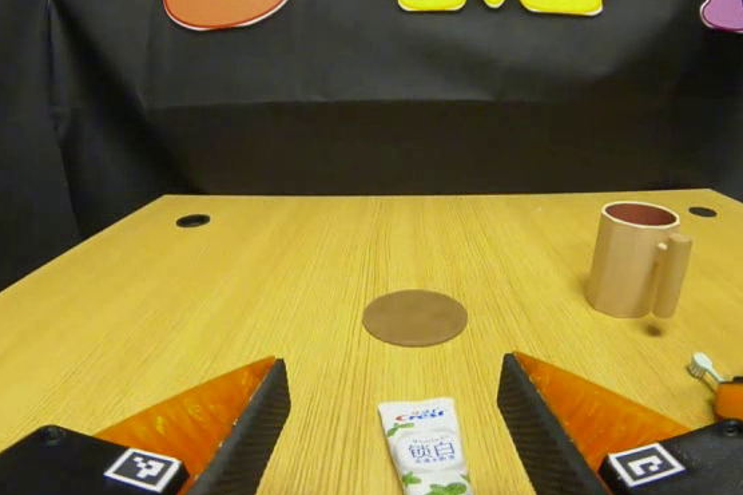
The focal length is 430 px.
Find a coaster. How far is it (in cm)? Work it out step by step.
Location: (414, 319)
Edges: (361, 318), (467, 318)
Size in the image = 467 − 361 = 106 px
Actual size ≈ 9.1 cm
Distance from the camera = focal length × actual size / size in the image = 430 × 9.1 / 106 = 36.9 cm
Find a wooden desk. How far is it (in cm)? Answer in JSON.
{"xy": [242, 288], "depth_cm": 39.6}
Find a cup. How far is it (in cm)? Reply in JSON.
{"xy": [638, 260], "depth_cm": 31.0}
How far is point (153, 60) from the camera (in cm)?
62.4
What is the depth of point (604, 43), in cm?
61.6
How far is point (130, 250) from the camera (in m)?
0.472
